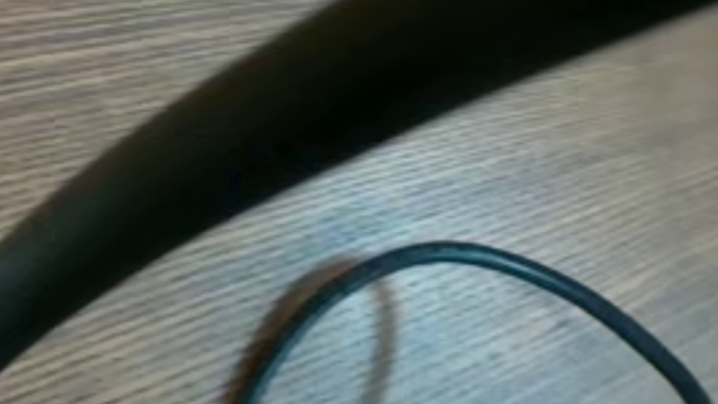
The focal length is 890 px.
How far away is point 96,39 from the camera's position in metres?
0.201

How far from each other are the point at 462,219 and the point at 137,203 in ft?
0.694

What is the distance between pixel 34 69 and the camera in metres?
0.192

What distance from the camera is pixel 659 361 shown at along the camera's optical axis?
30.0 centimetres

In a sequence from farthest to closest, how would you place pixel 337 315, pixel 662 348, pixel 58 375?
1. pixel 662 348
2. pixel 337 315
3. pixel 58 375

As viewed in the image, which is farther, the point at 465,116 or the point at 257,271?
the point at 465,116

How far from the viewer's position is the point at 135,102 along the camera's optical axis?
20.4cm

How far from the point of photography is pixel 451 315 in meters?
0.248

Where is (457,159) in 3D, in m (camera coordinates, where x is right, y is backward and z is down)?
(0.029, -0.259, -0.012)

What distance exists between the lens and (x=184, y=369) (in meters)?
0.199

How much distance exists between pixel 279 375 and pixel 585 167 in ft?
0.439

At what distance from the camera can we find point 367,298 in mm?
232

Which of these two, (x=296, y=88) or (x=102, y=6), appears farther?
(x=102, y=6)

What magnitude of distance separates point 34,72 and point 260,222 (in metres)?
0.060

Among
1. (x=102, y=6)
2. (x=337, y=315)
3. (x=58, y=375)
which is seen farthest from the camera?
(x=337, y=315)

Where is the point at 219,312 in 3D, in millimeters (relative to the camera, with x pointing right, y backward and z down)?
(-32, -207, 26)

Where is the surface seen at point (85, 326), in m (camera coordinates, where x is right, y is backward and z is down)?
(-0.057, -0.188, 0.026)

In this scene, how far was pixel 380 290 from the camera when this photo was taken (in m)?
0.235

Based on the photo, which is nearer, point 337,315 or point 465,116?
point 337,315

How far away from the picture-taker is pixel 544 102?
11.22 inches

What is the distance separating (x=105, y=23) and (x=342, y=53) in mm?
174

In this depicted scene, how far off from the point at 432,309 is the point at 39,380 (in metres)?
0.107

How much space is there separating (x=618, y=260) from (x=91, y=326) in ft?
0.591
